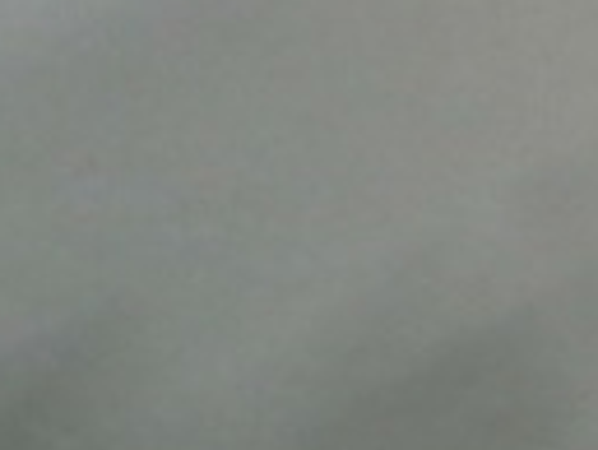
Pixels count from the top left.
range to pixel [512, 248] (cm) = 12.9
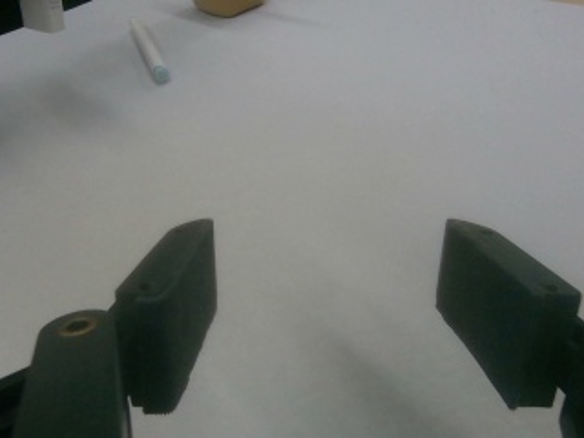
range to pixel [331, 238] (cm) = 18.5
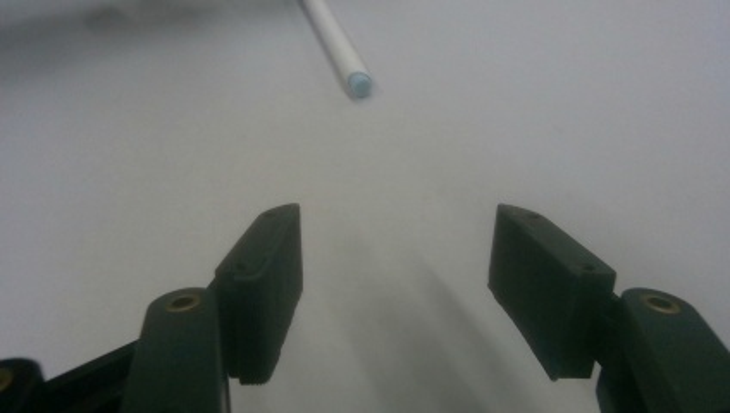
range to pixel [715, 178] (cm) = 15.4
